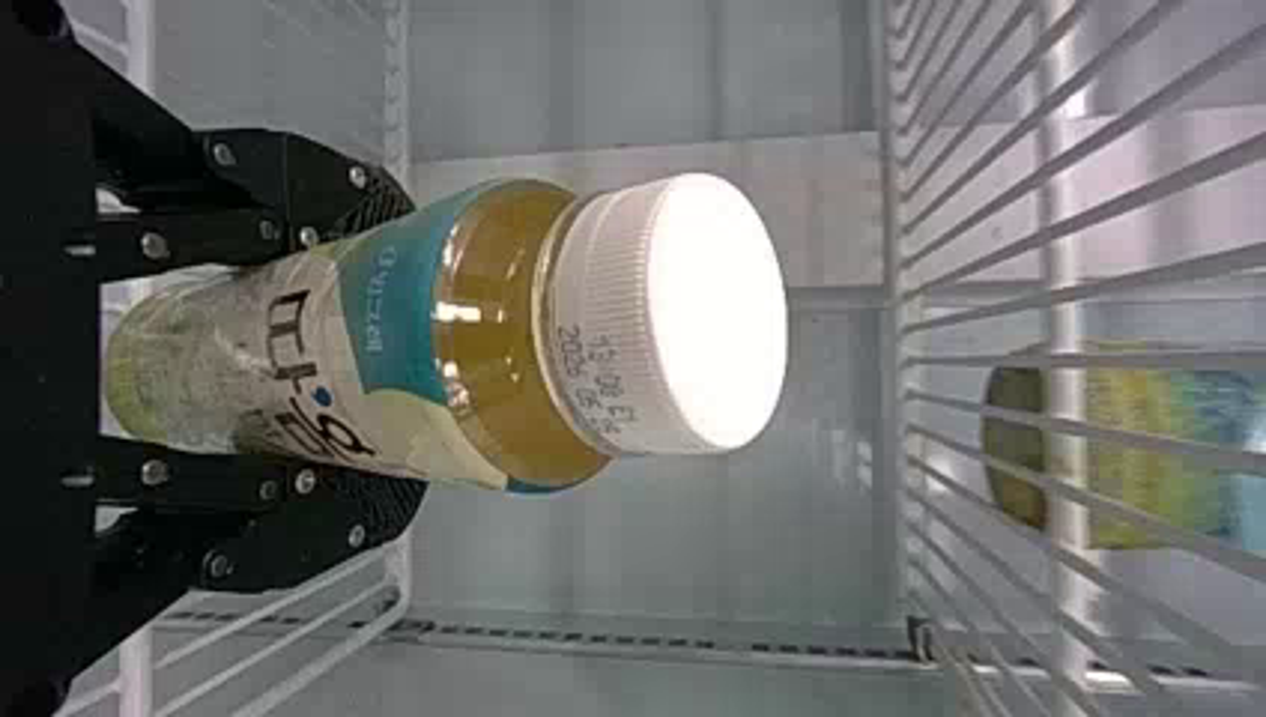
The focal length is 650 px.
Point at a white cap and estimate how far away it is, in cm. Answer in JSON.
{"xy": [667, 315], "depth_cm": 8.3}
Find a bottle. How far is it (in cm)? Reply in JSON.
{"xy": [509, 342], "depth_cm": 9.4}
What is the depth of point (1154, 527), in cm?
12.9
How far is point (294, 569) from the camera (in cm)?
12.6
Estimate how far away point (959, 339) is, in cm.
34.7
